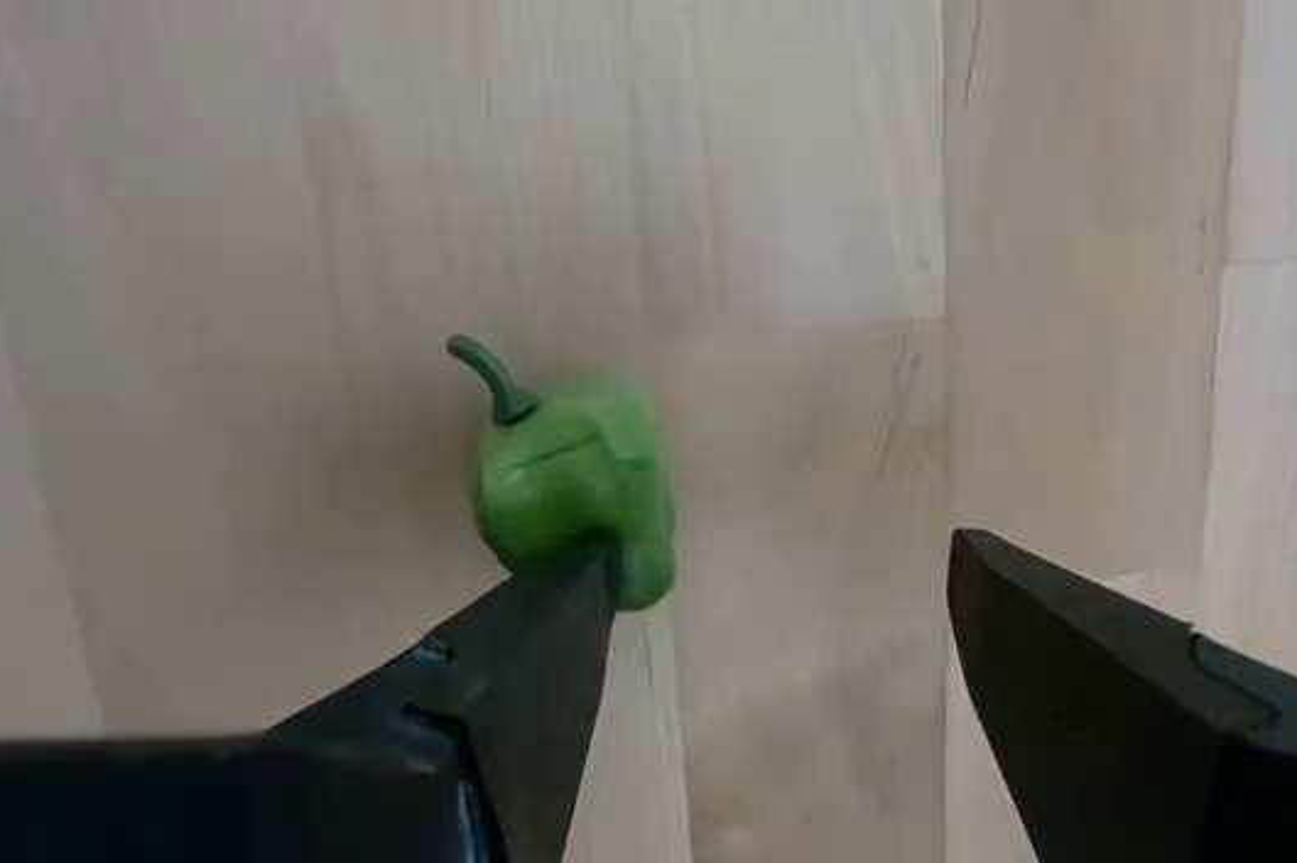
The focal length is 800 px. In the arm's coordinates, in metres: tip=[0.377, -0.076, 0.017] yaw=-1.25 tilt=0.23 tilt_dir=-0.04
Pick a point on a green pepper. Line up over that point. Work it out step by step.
Green pepper: at (572, 491)
Spot straight below the gripper: (744, 542)
Error right in the picture: about -0.026 m
Error up in the picture: about 0.014 m
Picture right, in the arm's axes = (cos(yaw), sin(yaw)) = (cos(-1.25), sin(-1.25)) = (0.315, -0.949)
Picture up, in the arm's axes = (-sin(yaw), cos(yaw)) = (0.949, 0.315)
Move = error right * picture right + error up * picture up = -0.026 * (0.315, -0.949) + 0.014 * (0.949, 0.315) = (0.005, 0.029) m
Target = tip + move = (0.377, -0.076) + (0.005, 0.029) = (0.382, -0.047) m
Length of the move = sqrt(0.005^2 + 0.029^2) = 0.029 m
Lined up to begin with (within 0.02 m)? 0.029 >= 0.02, so no
